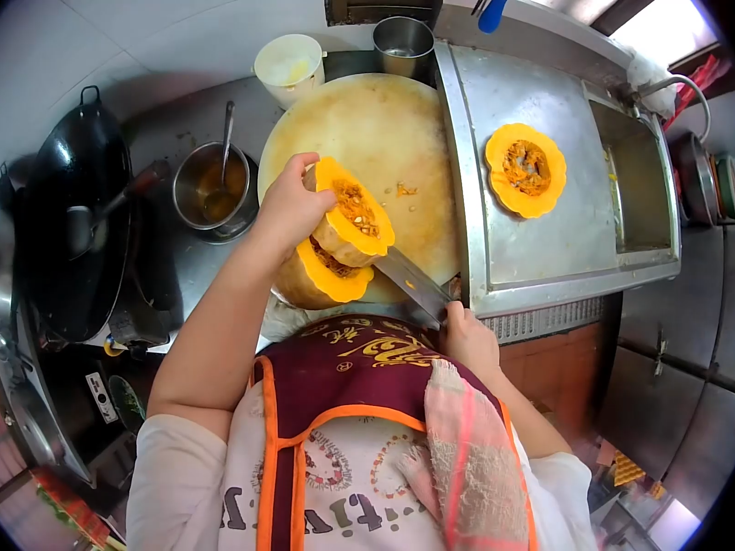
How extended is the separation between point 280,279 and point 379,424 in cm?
20.1

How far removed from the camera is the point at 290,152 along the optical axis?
0.422m

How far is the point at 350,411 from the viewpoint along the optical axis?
17.6 cm

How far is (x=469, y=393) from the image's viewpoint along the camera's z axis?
0.604 ft

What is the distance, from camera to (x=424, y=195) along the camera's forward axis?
0.441 metres

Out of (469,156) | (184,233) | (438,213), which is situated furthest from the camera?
(184,233)

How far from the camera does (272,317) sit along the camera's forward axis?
48.3 cm

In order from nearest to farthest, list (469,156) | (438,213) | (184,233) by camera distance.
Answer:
(469,156) < (438,213) < (184,233)

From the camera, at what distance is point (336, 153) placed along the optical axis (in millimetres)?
428

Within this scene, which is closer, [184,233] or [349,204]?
[349,204]

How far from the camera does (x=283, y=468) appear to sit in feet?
0.502

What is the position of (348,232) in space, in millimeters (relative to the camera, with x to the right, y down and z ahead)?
(-21, -48, 314)

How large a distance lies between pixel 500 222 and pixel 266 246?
0.355 meters

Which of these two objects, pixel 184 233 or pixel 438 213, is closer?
pixel 438 213

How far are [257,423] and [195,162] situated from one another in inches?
18.03

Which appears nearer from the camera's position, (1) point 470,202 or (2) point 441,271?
(1) point 470,202

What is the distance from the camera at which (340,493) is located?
0.143m

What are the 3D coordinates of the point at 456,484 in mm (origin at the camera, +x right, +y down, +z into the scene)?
(59, 135, 139)

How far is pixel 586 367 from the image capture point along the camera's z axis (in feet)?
4.387

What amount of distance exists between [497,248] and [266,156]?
0.408 meters

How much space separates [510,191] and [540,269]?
0.485 feet

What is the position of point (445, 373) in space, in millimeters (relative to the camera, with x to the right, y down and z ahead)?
(57, 71, 192)

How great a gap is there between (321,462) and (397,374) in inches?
3.76
